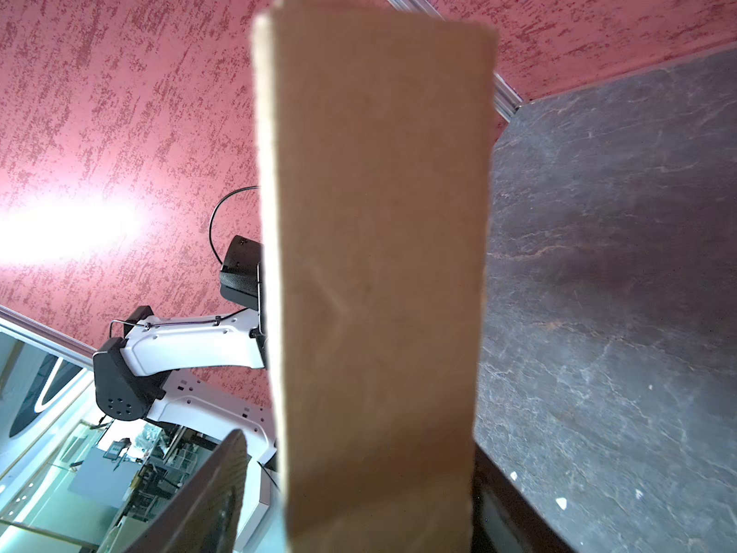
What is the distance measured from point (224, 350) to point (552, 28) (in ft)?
2.259

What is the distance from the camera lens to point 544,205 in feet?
1.638

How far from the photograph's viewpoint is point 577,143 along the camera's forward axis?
0.508 meters

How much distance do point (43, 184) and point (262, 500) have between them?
2.679 feet

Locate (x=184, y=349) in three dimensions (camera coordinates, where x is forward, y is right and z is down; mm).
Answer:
(381, -237, 87)

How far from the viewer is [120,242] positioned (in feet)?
2.167

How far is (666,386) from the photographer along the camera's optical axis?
0.924ft

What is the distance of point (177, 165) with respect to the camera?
25.30 inches

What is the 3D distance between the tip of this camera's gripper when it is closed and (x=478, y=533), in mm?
40

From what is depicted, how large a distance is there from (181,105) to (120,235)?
307mm

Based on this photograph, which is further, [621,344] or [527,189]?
[527,189]

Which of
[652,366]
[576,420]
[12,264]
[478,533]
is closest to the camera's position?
[478,533]

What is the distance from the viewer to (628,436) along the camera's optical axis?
0.285 m

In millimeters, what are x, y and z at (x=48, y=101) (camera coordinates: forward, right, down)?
(558, -643, -330)

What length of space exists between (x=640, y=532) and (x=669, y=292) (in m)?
0.190

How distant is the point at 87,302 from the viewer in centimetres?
68.1

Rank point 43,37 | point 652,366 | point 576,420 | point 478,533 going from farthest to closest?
point 43,37 > point 576,420 > point 652,366 > point 478,533

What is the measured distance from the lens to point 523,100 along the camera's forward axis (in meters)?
0.738

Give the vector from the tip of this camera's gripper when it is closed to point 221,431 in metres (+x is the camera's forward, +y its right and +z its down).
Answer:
(0.356, -0.211, 0.168)

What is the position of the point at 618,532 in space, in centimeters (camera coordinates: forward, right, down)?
(26.1, 19.0, 18.3)

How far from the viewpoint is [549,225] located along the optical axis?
47.1 cm

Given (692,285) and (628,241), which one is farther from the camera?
(628,241)

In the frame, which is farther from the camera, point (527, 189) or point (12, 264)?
point (12, 264)

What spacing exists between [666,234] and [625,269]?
0.045 m

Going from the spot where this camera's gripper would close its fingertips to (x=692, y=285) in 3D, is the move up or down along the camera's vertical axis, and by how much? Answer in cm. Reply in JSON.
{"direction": "up", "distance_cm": 4.1}

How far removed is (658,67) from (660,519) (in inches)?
20.06

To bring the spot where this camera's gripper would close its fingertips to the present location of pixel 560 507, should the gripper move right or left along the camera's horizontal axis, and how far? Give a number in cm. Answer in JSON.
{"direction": "right", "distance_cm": 17.8}
